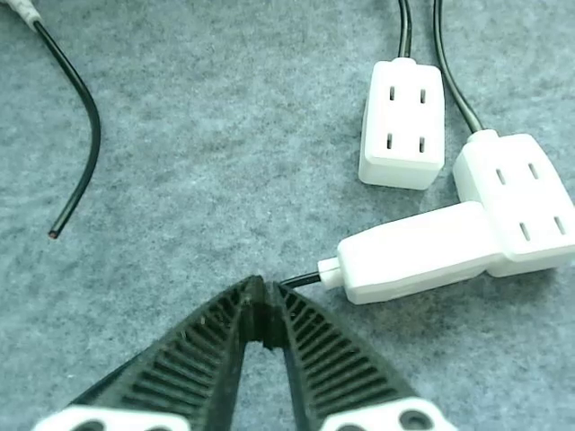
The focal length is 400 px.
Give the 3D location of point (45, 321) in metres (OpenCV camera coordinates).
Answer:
(-0.094, 0.040, 0.152)

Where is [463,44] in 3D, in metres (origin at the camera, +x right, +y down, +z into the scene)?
(0.078, -0.081, 0.192)

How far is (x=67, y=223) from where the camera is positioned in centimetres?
16.7

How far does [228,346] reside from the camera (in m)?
0.095

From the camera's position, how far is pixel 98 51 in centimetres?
20.0

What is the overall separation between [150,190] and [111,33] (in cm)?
9.3

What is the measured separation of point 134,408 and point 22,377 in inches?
3.87

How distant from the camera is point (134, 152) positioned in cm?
17.8

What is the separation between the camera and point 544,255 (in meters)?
0.131

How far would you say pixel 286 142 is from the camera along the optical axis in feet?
0.577

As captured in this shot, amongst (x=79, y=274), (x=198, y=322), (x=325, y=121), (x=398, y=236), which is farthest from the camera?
(x=325, y=121)

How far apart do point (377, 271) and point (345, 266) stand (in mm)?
11

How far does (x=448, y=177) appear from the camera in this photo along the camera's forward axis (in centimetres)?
16.7

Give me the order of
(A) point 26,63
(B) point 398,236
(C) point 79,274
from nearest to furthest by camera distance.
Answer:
1. (B) point 398,236
2. (C) point 79,274
3. (A) point 26,63

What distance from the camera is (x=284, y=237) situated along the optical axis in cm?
16.0

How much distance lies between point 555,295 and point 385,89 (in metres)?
0.099

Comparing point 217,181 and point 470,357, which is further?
point 217,181

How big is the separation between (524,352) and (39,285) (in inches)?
7.10

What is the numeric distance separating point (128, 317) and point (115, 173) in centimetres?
6.2

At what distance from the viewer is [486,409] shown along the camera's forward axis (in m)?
0.134

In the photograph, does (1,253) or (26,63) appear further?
(26,63)

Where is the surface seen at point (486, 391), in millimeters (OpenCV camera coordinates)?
(64, 59, 136)

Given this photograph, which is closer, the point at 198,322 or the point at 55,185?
the point at 198,322
